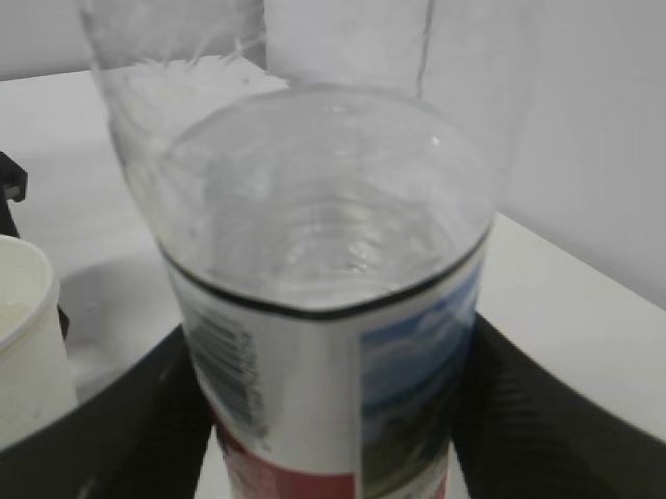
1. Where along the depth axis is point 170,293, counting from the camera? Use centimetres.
approx. 30 cm
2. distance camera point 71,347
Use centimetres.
approx. 26 cm
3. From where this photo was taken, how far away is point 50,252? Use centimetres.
approx. 34 cm
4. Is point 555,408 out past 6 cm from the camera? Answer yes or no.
yes
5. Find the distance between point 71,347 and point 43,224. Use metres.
approx. 0.14 m
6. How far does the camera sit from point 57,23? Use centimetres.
approx. 64 cm
